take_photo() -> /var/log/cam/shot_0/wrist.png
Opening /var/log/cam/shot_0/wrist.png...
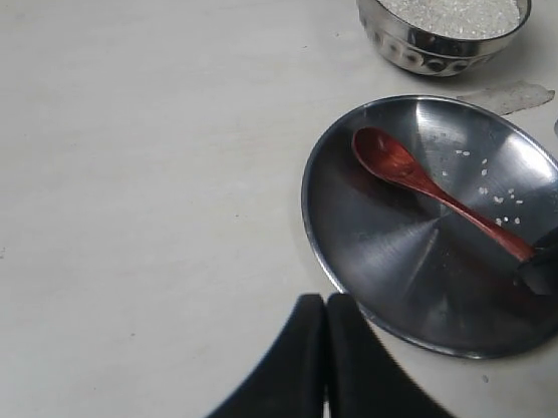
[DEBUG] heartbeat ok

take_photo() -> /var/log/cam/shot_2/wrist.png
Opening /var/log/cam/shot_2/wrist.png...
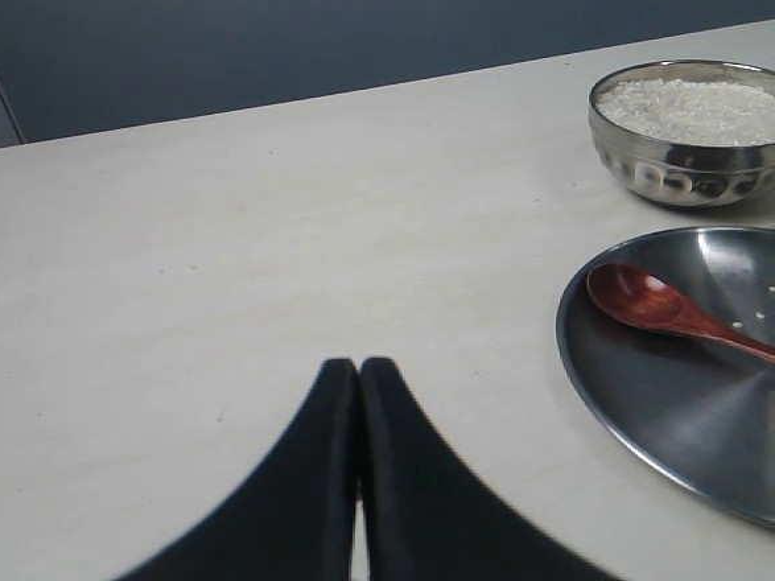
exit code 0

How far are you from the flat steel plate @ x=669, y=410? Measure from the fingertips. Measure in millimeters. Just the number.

249

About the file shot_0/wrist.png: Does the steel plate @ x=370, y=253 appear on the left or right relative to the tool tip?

right

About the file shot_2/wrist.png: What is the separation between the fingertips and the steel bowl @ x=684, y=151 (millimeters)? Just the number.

349

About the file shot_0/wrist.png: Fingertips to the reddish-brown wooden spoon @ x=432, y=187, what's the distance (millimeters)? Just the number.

251

